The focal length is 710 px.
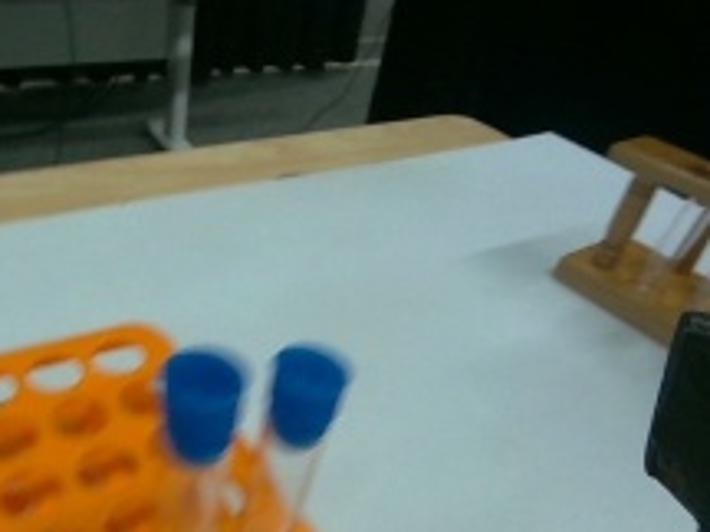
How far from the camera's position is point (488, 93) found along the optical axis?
1423 millimetres

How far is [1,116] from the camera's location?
72.54 inches

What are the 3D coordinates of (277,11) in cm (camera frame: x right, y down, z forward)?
(-26.0, -83.3, 237.2)

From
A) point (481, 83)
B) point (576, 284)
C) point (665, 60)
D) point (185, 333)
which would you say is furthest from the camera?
point (481, 83)

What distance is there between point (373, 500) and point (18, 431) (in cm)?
13.5

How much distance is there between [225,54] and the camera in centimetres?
232.3

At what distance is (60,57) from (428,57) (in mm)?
851

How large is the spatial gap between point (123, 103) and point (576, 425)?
1984mm

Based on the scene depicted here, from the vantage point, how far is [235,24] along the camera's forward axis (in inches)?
90.14

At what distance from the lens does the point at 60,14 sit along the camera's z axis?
1577 millimetres

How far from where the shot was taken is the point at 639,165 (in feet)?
1.295

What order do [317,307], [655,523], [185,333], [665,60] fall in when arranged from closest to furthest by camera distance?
[655,523] → [185,333] → [317,307] → [665,60]

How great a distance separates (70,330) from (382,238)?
0.204 meters

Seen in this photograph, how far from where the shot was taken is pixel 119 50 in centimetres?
170.8

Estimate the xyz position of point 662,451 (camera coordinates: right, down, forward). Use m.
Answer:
(0.035, 0.022, 0.088)

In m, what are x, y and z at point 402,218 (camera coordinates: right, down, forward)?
(0.029, -0.030, 0.473)

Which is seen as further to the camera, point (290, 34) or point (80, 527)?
point (290, 34)

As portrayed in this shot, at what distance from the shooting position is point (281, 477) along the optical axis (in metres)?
0.155

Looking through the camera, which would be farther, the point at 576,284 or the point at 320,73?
the point at 320,73

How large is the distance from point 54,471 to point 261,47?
2.357 metres

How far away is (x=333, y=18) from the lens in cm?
253.4

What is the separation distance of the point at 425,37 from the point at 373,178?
3.526ft

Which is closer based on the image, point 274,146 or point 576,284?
point 576,284
